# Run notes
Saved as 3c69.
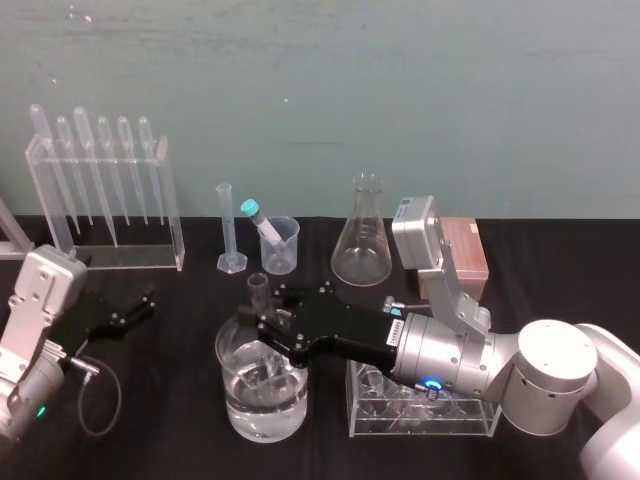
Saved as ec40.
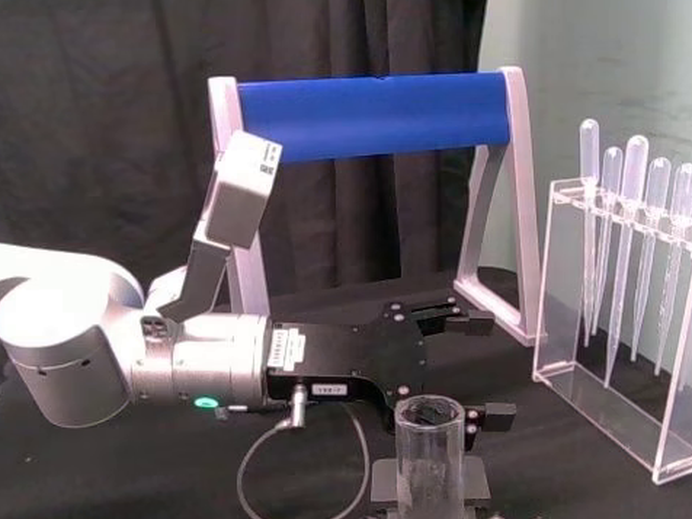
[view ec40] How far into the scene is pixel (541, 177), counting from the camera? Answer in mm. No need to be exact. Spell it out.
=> One thousand two hundred twenty-nine millimetres.
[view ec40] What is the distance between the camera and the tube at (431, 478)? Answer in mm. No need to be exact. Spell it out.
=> One hundred forty millimetres.
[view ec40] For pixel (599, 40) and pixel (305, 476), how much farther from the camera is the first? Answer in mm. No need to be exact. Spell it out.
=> Five hundred fifty-two millimetres.
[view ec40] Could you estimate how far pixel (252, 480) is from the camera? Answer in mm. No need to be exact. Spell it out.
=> Four hundred forty millimetres.
